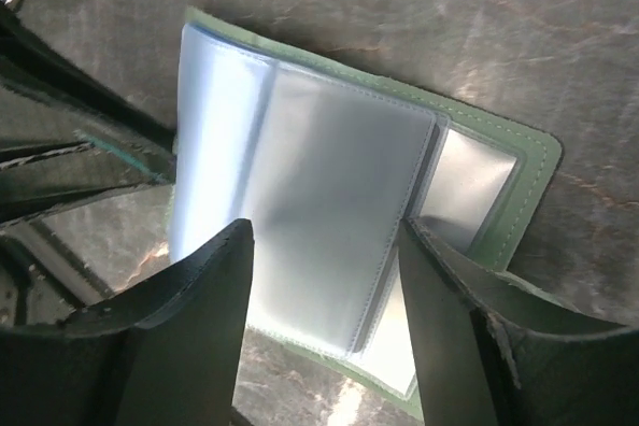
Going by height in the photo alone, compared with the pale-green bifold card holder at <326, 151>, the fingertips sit lower.
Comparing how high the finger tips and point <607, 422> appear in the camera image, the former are higher.
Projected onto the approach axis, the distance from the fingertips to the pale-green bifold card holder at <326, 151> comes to 2.7 centimetres.
